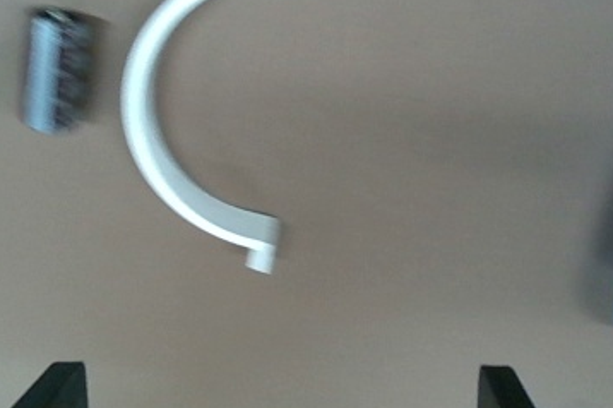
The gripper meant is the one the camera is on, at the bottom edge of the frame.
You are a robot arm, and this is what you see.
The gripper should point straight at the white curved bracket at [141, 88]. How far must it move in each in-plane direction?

Left 8.8 centimetres, up 7.8 centimetres

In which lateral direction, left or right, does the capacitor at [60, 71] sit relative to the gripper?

Left

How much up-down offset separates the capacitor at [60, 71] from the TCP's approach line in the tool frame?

Up 8.7 centimetres

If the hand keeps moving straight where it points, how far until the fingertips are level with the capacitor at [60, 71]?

18.7 centimetres

